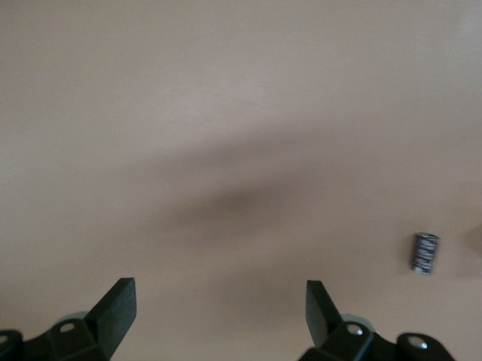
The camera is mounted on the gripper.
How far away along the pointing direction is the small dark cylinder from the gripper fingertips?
~27.5 cm.

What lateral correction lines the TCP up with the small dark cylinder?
Right by 29.8 cm.

